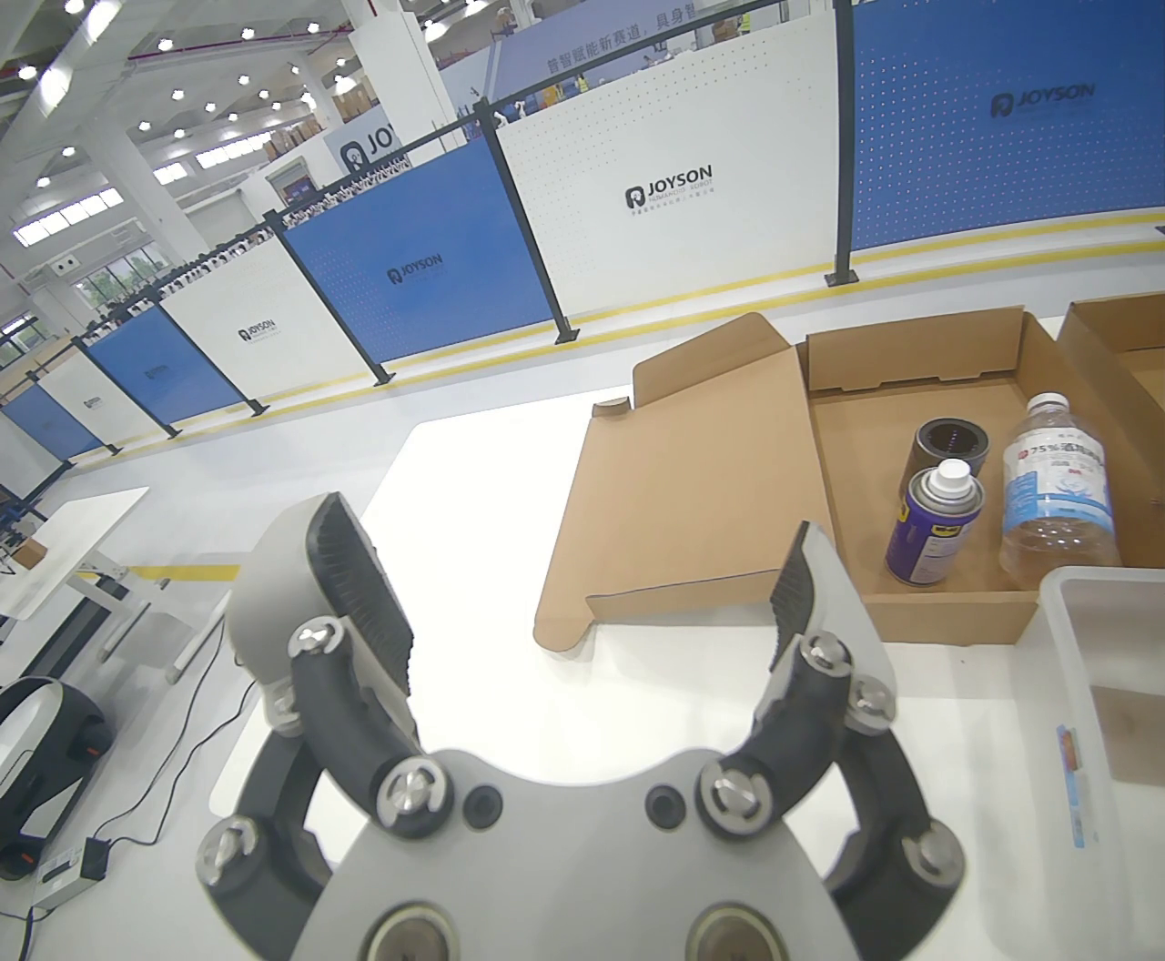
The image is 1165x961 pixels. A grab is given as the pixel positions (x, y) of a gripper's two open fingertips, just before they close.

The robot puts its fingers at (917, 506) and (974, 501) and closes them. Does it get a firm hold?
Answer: No

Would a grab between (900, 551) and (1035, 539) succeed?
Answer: No

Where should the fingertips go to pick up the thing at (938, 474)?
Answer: [[889, 490], [997, 520]]

